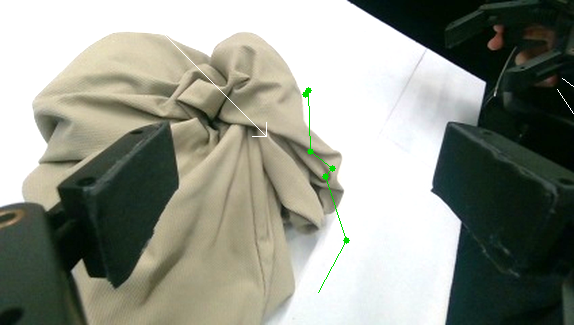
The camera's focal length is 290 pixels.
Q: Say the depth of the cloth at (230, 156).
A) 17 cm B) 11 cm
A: A) 17 cm
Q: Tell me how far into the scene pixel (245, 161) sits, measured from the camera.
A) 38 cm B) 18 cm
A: B) 18 cm
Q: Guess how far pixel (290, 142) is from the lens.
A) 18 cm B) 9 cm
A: A) 18 cm
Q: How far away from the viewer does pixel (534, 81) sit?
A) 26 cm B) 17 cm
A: A) 26 cm
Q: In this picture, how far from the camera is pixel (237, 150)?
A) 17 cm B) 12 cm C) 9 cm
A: A) 17 cm
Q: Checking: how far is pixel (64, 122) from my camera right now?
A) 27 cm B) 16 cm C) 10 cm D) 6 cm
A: B) 16 cm
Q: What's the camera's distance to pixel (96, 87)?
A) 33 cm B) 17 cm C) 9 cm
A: B) 17 cm
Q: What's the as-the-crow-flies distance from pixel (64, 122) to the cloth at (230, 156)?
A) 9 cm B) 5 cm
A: A) 9 cm
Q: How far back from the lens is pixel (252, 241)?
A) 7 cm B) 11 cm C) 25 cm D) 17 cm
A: D) 17 cm
